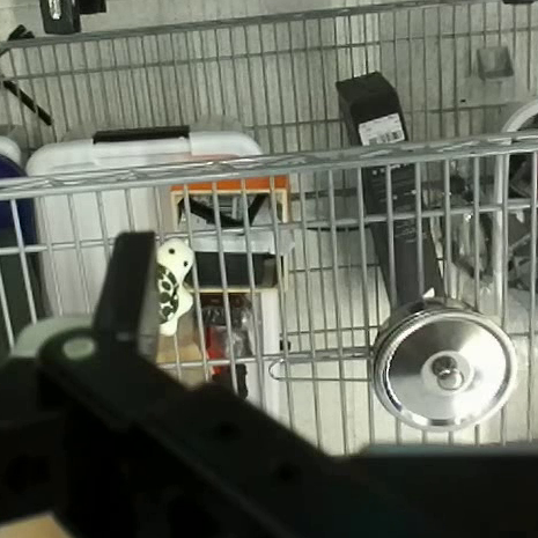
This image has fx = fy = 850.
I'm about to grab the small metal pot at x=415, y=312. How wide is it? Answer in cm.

11.1

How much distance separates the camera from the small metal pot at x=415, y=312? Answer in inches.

23.8

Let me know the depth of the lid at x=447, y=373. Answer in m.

0.614

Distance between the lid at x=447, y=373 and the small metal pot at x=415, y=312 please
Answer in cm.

5.2

